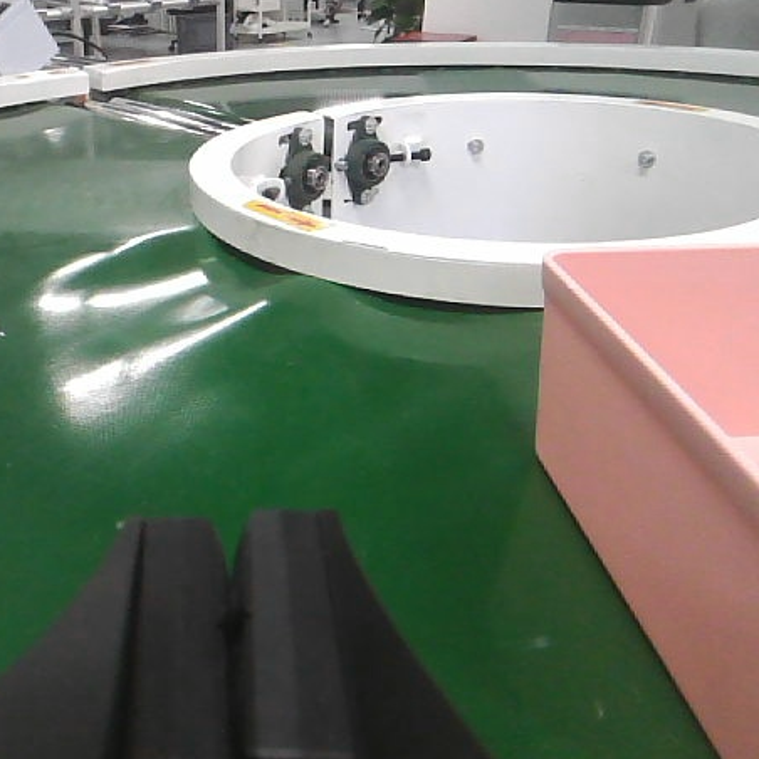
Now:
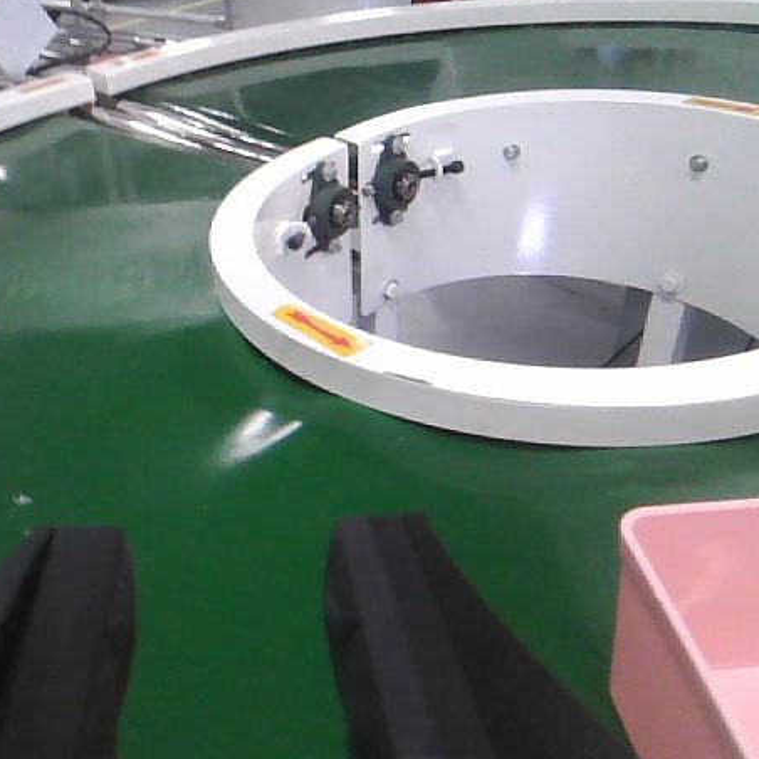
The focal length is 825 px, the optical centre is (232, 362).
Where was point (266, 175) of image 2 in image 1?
[245, 130]
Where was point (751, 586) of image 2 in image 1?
[662, 338]
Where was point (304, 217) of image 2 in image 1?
[280, 175]
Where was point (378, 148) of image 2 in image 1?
[352, 129]
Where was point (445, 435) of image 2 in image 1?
[398, 301]
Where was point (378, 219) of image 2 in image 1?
[349, 198]
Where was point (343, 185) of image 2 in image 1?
[317, 152]
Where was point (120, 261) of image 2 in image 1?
[102, 191]
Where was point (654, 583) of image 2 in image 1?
[568, 285]
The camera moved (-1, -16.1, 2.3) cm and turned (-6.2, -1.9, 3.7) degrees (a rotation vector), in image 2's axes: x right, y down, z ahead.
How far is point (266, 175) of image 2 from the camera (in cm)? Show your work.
In image 1: (245, 130)
Lens distortion: small
With the camera's turn undone = (245, 130) rotated by (6.2, 1.9, -3.7) degrees = (255, 29)
Shift in y = 29 - 175 = -146 px
Pixels from centre = 29 - 362 = -333 px
Depth = (focal length * move down - pixels from centre * move ahead) / shift = (825 * (-16.1) - (-333) * 2.3) / (-146) = (-13282.5 - (-765.9)) / (-146) = -12516.6 / (-146) = 85.7 cm
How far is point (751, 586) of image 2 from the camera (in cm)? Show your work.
In image 1: (662, 338)
Lens distortion: small
With the camera's turn undone = (662, 338) rotated by (6.2, 1.9, -3.7) degrees = (697, 217)
Shift in y = 217 - 586 = -369 px
Pixels from centre = 217 - 362 = -145 px
Depth = (focal length * move down - pixels from centre * move ahead) / shift = (825 * (-16.1) - (-145) * 2.3) / (-369) = (-13282.5 - (-333.5)) / (-369) = -12949 / (-369) = 35.1 cm
